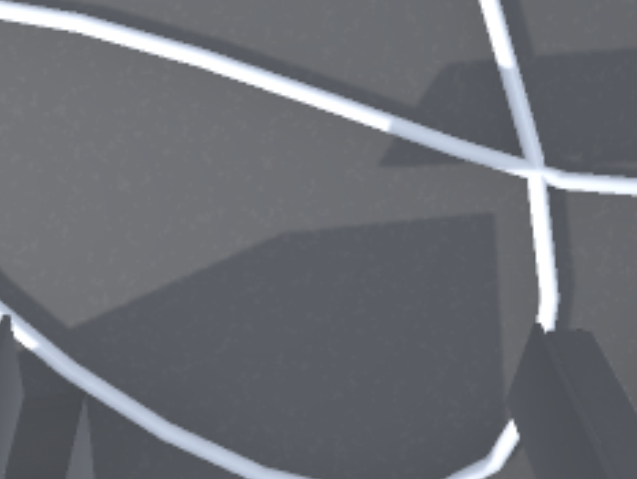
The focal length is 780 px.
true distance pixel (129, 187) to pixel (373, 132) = 2in
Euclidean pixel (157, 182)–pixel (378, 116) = 2in
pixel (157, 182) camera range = 6in
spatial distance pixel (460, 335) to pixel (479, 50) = 2in
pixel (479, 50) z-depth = 6in
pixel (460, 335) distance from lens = 7in
